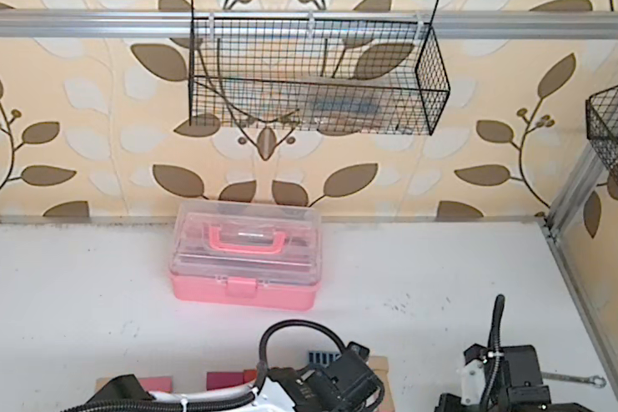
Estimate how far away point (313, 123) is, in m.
0.881
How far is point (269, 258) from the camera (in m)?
1.017
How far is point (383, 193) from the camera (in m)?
1.214
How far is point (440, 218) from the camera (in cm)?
125.7
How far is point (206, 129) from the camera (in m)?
1.115
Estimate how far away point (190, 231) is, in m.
1.107
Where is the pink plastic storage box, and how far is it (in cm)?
(248, 255), 101.4 cm
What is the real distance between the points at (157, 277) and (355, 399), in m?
0.472
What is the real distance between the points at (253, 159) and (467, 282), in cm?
45.8
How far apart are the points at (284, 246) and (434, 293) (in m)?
0.302
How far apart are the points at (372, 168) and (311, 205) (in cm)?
14.2
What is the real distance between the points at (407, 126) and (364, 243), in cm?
34.8
